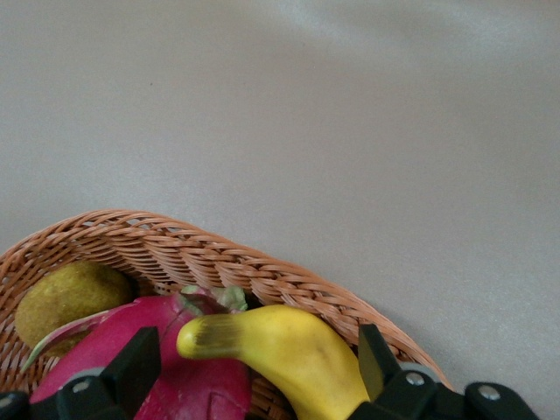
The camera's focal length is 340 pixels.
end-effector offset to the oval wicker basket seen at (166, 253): left by 6.1 centimeters, then up by 2.8 centimeters, then forward by 5.3 centimeters
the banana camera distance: 15.7 centimeters
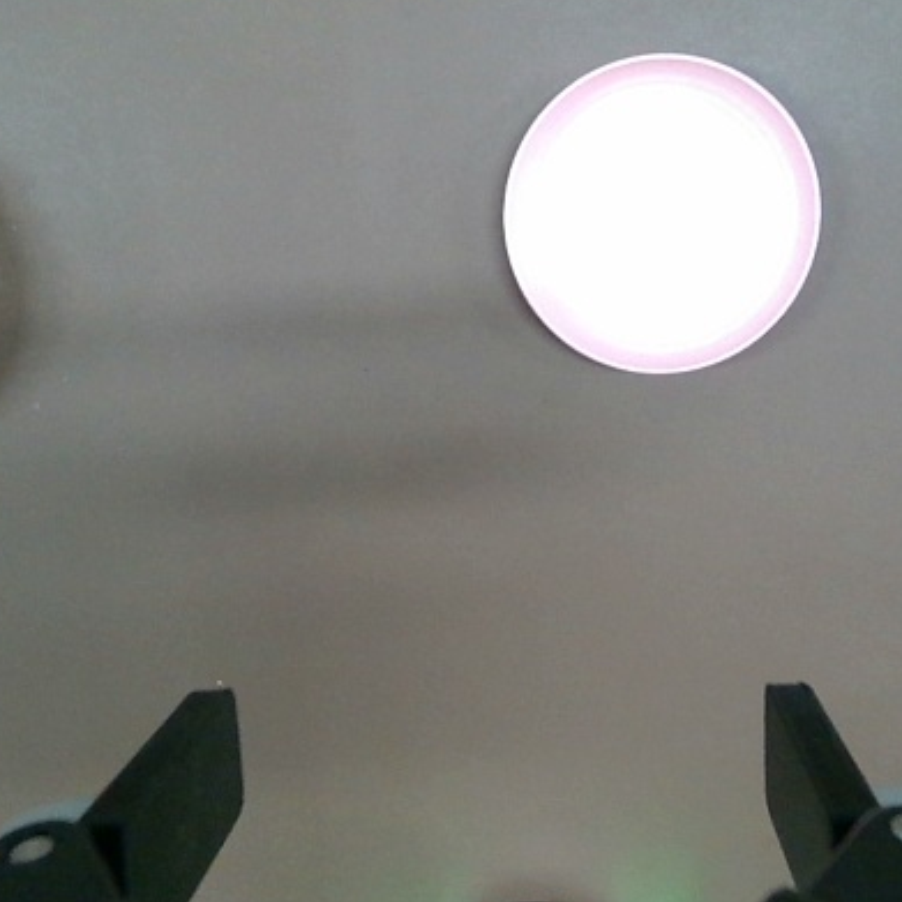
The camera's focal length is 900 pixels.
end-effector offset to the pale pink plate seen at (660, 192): right by 7.7 centimeters, then up by 12.7 centimeters, then forward by 41.6 centimeters
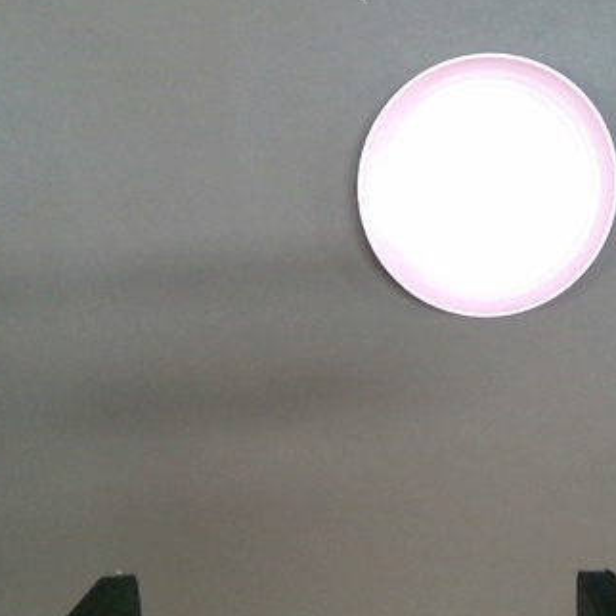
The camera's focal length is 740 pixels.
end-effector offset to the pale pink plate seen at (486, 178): right by 7.5 centimeters, then up by 11.6 centimeters, then forward by 42.0 centimeters
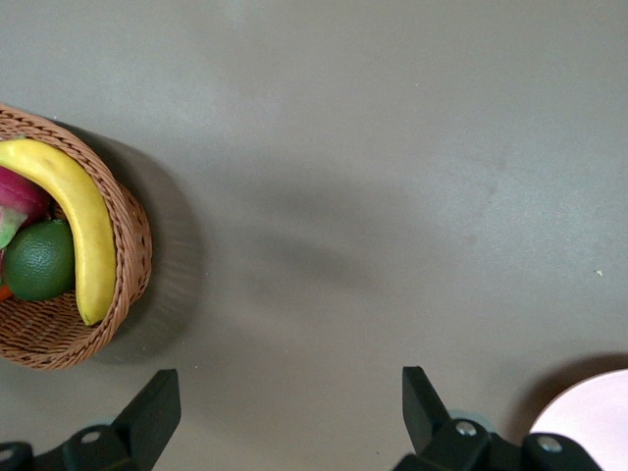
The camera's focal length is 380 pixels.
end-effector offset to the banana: left by 23.7 centimeters, then up by 10.6 centimeters, then forward by 19.3 centimeters
